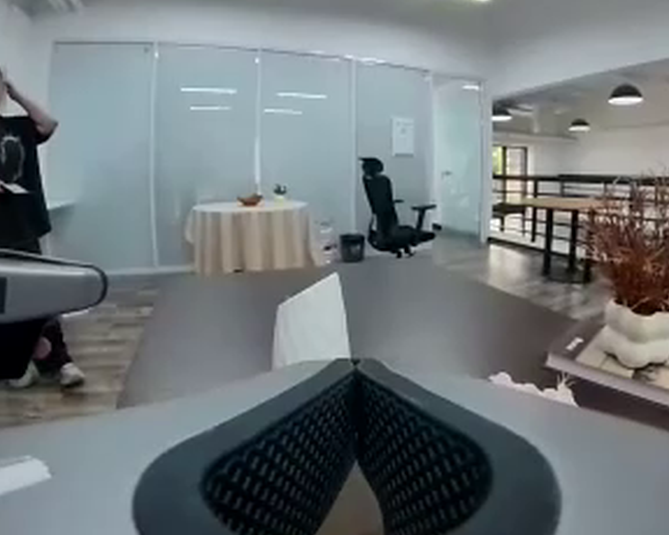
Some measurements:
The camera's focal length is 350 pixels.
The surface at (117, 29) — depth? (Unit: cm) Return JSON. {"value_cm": 271.1}
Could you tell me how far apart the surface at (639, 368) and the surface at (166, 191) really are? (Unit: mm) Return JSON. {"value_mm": 3707}
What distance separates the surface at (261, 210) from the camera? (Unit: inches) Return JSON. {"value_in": 106.1}
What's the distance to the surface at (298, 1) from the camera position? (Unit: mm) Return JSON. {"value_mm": 3169}
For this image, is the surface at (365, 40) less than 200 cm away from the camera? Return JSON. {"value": false}
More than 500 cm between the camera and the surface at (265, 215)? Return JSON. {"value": false}
